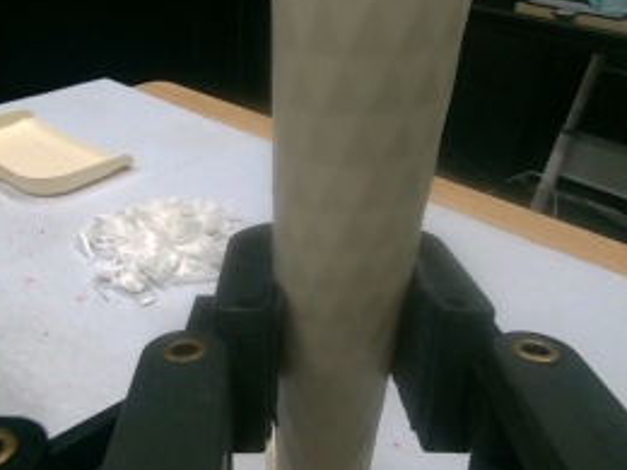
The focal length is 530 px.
Of the two, pixel (336, 444) and pixel (97, 85), the one nearest the camera is pixel (336, 444).
Looking through the camera, pixel (44, 148) is about 52.9 centimeters away.
Measured in 3D, the distance from pixel (490, 218) to pixel (97, 85) is 53.3 centimeters.
The actual distance between pixel (548, 391) and pixel (44, 148) is close to 56.8 centimeters.
